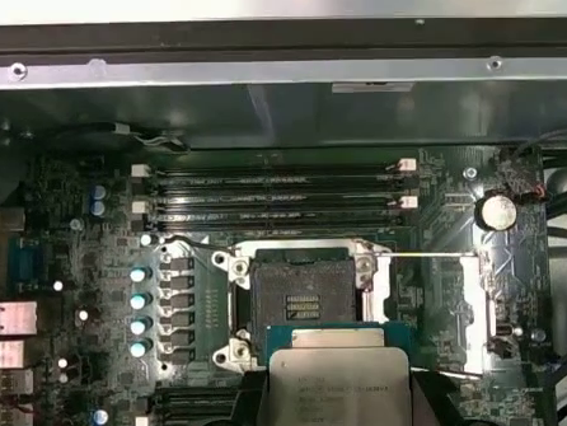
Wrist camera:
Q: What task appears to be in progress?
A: Installing or removing a processor.
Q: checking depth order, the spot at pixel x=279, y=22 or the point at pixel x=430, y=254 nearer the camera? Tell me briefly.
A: The spot at pixel x=279, y=22 is the nearer one.
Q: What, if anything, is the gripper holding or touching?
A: A computer processor (CPU).
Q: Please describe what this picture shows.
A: The picture shows a top-down view of a green computer motherboard inside a metal case, with memory slots, an open processor socket, and a metal-topped processor in the foreground.
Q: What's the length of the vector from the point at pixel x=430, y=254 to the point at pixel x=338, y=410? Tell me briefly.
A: About 6 inches, straight-line.
